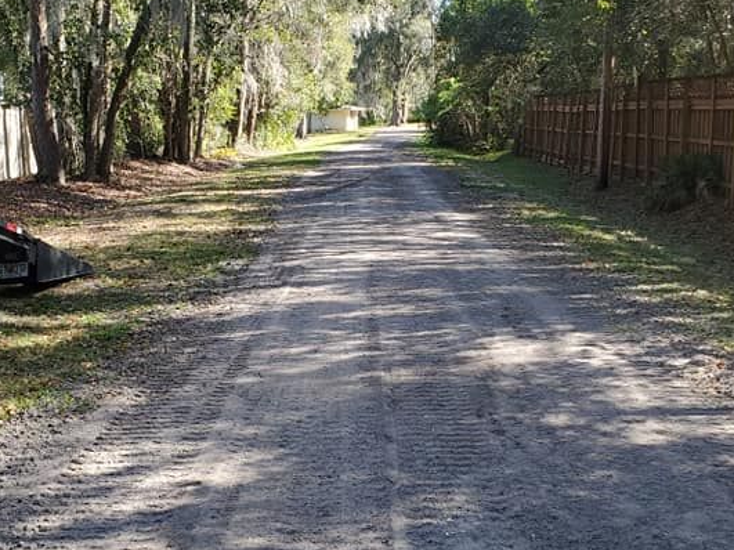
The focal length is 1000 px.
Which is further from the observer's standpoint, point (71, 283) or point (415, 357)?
point (71, 283)

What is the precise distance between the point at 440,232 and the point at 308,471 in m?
10.2

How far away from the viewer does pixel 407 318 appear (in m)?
8.94

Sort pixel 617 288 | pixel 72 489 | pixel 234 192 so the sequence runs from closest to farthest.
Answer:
pixel 72 489, pixel 617 288, pixel 234 192

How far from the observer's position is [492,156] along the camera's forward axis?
39605 mm

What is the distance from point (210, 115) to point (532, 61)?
13.2 meters

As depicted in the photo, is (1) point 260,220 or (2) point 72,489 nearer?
(2) point 72,489

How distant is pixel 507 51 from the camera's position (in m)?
39.9

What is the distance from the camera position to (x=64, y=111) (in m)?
25.1

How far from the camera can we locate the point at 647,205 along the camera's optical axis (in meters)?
18.2

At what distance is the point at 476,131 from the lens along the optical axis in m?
44.6

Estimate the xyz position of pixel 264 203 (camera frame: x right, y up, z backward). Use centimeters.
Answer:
(-212, 148, -2061)

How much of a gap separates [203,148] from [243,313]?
102 ft

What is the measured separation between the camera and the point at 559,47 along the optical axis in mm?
27105

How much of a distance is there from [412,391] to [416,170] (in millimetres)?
23990

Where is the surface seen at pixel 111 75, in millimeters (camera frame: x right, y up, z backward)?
(-7131, 5571, -27604)

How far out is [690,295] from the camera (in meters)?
10.3

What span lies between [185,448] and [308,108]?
191 feet

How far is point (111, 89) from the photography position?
2942cm

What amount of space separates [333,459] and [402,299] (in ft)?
15.0

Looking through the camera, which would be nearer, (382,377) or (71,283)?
(382,377)

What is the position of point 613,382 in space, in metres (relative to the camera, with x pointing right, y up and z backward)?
(1.69, -0.73, -6.91)

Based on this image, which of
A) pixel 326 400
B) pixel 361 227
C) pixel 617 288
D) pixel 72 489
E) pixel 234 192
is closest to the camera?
pixel 72 489
